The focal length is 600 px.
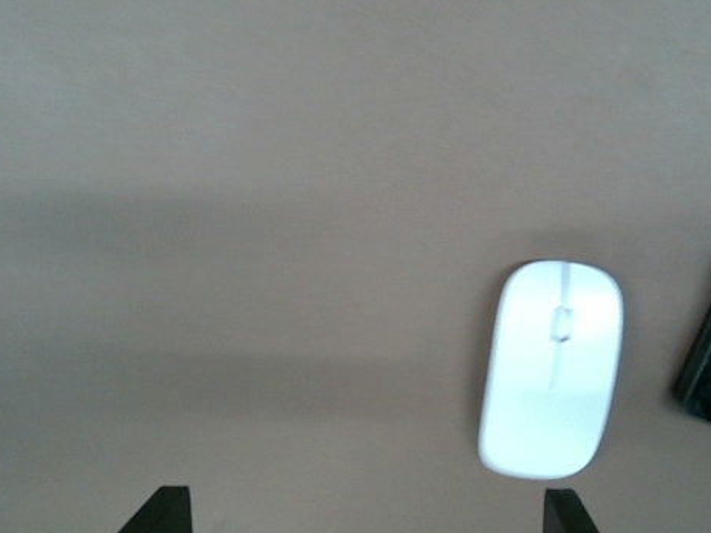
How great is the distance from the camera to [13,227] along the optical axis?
31.0 centimetres

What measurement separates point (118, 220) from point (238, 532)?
0.587ft

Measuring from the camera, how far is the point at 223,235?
298mm

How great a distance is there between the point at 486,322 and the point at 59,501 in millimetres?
255

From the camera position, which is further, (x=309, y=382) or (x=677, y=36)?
(x=309, y=382)

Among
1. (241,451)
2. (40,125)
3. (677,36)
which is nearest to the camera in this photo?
(677,36)

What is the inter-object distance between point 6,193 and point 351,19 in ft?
0.614

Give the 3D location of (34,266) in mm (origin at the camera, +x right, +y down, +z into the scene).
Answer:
(-160, 0, 313)

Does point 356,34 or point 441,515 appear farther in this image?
point 441,515

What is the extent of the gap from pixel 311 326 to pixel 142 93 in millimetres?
135

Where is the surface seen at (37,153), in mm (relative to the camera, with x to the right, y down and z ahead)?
(-151, -54, 301)

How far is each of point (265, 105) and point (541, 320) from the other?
161 millimetres

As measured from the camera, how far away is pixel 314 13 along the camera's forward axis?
0.274 metres

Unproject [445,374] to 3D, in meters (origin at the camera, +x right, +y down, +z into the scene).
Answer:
(0.046, 0.055, 0.299)

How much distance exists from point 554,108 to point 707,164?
7.6 centimetres

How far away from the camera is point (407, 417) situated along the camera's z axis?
0.306m

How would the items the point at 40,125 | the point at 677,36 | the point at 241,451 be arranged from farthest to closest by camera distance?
the point at 241,451
the point at 40,125
the point at 677,36

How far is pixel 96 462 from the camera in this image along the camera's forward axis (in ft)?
1.087

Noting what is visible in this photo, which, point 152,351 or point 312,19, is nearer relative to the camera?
point 312,19

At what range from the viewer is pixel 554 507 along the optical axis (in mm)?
133

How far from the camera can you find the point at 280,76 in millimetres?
281

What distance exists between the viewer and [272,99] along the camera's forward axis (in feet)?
0.929

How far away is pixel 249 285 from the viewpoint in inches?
11.88
